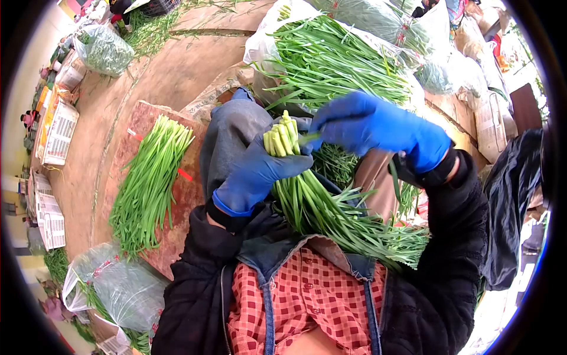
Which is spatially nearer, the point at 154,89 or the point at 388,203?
the point at 388,203

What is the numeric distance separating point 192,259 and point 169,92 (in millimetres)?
966

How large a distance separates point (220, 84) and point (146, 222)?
2.394 ft

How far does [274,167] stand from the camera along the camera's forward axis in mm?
220

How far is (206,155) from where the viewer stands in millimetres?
381

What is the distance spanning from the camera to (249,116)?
33.8cm

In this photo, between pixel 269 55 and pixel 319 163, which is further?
pixel 319 163

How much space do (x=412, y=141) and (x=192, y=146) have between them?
0.478 meters

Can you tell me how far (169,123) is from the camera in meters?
0.407

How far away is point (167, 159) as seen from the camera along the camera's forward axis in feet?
1.308

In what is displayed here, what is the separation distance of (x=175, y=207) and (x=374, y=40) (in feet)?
2.805

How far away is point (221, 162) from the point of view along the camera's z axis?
1.066 feet

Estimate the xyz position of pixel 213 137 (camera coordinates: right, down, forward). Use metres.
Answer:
(-0.134, -0.061, 0.353)

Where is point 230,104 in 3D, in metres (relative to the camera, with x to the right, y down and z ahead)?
(-0.098, -0.127, 0.346)

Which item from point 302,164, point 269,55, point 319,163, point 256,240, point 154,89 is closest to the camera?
point 302,164

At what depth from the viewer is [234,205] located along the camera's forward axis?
0.235m

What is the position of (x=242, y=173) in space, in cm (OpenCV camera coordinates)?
(-4.6, 0.8, 22.7)

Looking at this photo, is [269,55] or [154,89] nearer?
[269,55]

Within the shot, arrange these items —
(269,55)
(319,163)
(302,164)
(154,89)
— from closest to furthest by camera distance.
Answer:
(302,164) < (269,55) < (319,163) < (154,89)

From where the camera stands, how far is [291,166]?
0.220m

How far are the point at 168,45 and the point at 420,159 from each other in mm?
1499

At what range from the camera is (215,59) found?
875mm

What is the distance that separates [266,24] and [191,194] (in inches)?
20.73
